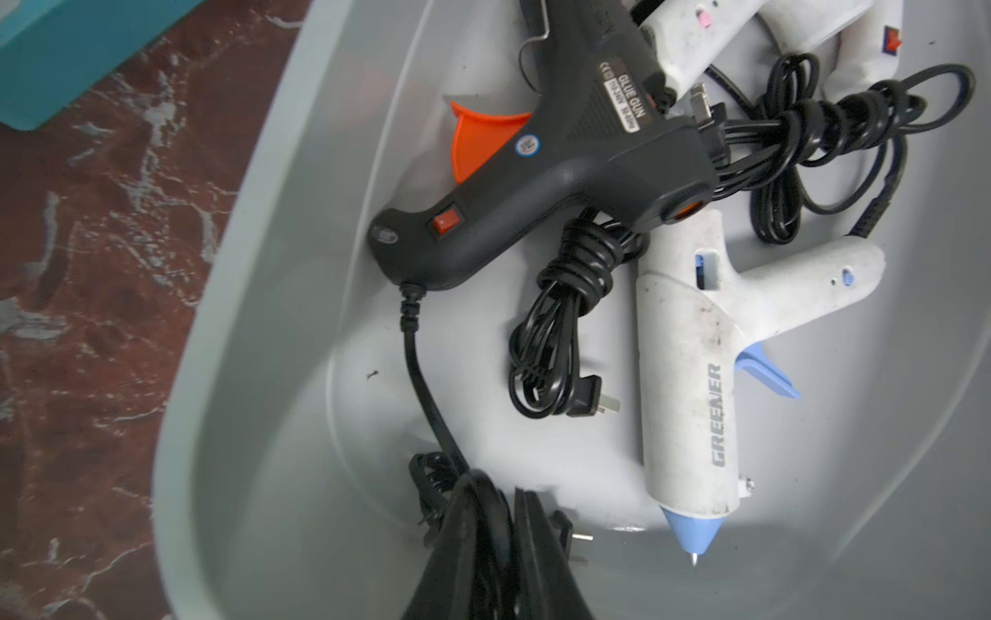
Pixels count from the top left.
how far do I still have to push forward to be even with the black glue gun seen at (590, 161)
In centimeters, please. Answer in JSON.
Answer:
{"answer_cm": 8.7}
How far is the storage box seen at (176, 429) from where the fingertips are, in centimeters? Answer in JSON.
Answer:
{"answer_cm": 8.3}
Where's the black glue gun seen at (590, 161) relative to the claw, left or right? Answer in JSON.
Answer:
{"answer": "right"}
